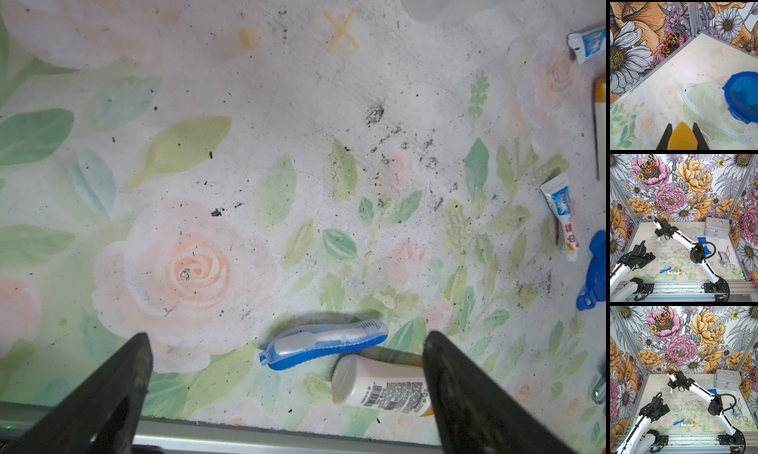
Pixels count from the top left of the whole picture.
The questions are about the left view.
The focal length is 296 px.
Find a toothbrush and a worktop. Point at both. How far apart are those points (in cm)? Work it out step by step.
Toothbrush: at (323, 340), depth ≈ 22.3 cm
Worktop: at (197, 134), depth ≈ 17.5 cm
Offset across the image ≈ 15.9 cm
Depth offset = 22.3 - 17.5 = 4.8 cm
Distance = √(offset across the image² + depth offset²) = √(15.9² + 4.8²) = 16.6 cm
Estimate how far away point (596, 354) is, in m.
0.438
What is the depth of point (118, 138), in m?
0.160
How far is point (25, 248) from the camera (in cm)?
15.4
